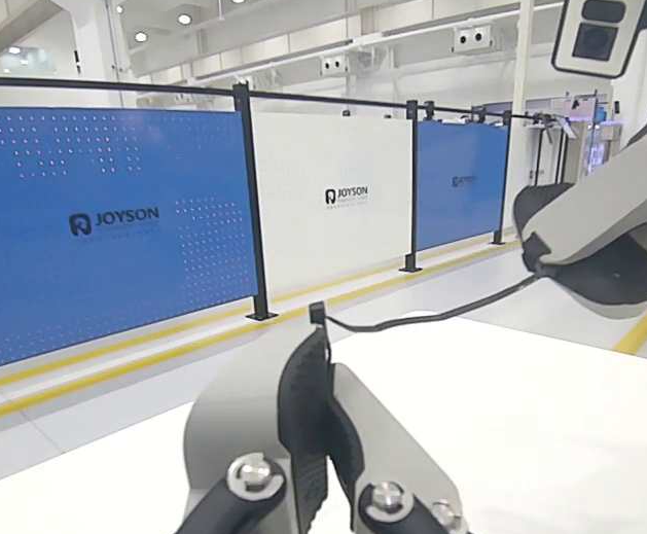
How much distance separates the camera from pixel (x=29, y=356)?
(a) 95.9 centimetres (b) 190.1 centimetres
(b)
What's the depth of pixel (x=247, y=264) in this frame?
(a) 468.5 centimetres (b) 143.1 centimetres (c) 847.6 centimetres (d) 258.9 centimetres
(d)
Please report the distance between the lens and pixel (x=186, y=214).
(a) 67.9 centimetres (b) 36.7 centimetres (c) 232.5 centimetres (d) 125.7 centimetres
(c)
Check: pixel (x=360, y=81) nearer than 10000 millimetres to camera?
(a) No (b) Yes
(b)
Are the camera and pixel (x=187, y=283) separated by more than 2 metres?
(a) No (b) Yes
(b)
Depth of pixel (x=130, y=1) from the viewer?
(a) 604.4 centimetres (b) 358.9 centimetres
(a)
